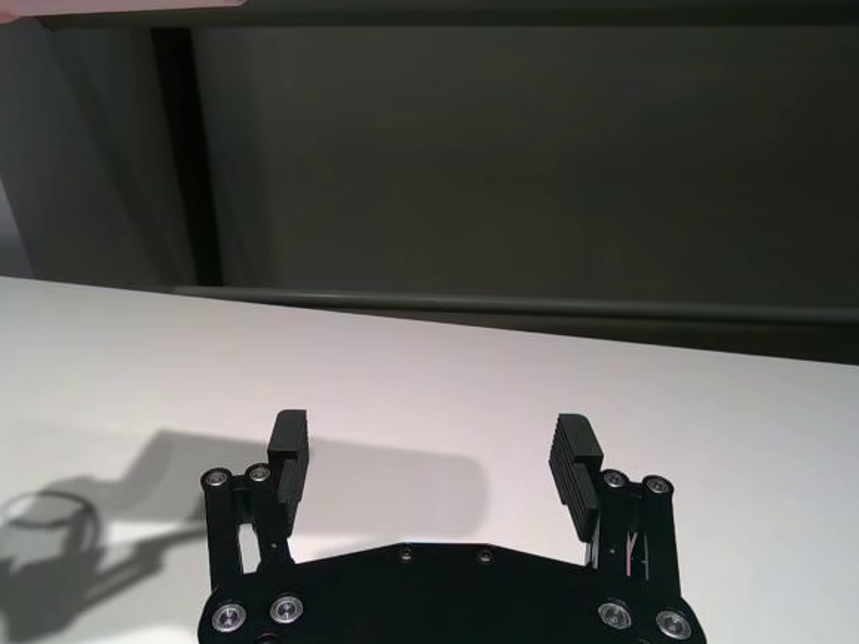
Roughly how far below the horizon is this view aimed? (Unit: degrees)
approximately 28°
